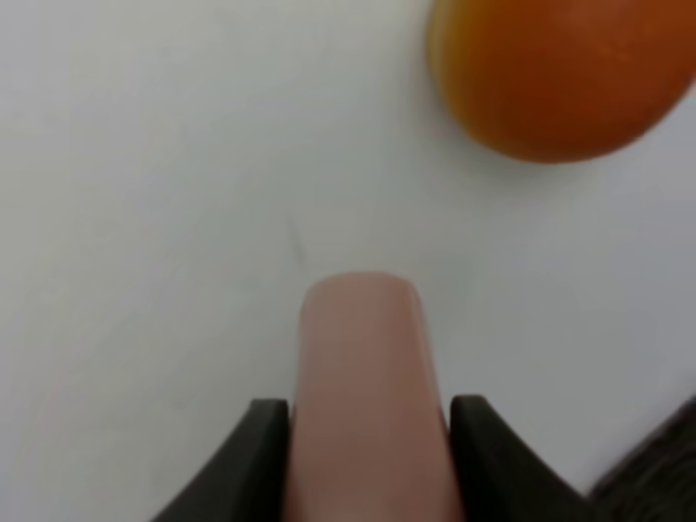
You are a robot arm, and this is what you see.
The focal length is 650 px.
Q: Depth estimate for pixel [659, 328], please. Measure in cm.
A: 23.5cm
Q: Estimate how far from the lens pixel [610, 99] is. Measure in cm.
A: 13.6cm
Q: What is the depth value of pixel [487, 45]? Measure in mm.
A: 136mm
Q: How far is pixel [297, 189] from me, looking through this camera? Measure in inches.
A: 7.7in
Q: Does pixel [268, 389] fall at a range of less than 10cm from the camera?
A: nope
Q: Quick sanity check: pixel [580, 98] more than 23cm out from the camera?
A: nope
